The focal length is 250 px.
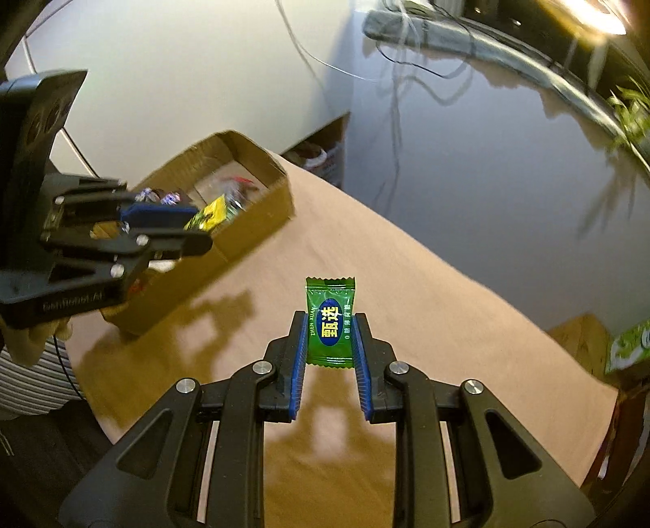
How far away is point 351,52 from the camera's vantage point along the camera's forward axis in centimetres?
48.1

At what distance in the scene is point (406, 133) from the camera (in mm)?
586

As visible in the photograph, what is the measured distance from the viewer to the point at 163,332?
0.241m

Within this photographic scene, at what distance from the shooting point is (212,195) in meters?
0.329

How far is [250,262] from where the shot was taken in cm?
28.1

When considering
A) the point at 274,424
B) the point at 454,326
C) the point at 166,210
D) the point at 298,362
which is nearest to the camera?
the point at 298,362

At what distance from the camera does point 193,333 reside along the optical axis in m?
0.242

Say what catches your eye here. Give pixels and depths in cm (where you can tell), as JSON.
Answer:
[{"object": "striped sleeve", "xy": [36, 373]}, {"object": "green candy packet", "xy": [330, 308], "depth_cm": 12.4}, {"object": "brown table", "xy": [406, 293], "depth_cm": 25.8}, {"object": "box", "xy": [260, 190]}, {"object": "yellow packet", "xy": [209, 215]}]

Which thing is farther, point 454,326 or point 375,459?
point 454,326

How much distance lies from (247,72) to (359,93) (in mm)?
351

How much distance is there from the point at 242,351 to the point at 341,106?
662 millimetres

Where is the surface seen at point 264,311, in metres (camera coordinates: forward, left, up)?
(0.253, 0.067, -0.057)

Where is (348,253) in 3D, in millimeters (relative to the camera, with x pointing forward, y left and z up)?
(282, -23, 4)

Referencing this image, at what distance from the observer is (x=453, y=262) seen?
2.570 feet

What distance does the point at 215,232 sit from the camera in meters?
0.241

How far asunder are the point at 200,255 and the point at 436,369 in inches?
9.40

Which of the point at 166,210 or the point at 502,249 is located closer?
the point at 166,210

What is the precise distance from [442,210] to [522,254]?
275 mm
